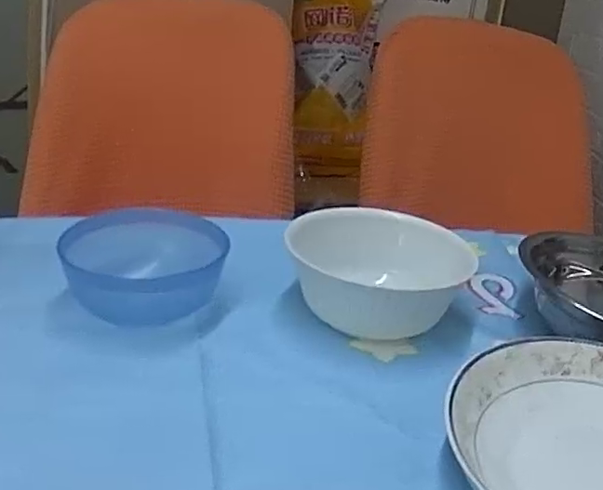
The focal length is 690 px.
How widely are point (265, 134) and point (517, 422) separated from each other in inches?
25.72

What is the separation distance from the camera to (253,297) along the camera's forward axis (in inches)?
17.23

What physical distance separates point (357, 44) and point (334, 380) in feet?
3.522

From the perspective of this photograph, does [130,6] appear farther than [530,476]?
Yes

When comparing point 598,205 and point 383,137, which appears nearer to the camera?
point 383,137

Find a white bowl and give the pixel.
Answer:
(380, 271)

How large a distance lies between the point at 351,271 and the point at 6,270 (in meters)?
0.235

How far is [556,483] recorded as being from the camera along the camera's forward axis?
0.298 meters

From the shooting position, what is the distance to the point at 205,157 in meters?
0.928

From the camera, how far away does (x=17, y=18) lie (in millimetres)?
1334

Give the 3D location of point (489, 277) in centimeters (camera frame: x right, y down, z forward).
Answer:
(13.6, 2.1, 49.0)

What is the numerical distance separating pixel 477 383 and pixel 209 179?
654 mm

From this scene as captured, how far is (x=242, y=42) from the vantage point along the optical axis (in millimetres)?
919

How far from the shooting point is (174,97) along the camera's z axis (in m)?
0.921

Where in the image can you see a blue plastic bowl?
(142, 266)

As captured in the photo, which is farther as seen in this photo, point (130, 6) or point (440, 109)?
point (440, 109)

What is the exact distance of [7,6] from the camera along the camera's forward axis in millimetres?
1320

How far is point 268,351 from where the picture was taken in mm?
384

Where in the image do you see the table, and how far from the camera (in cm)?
(35,424), 30.6 cm

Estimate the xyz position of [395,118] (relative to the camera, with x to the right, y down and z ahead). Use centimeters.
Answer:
(13.3, -18.4, 98.1)
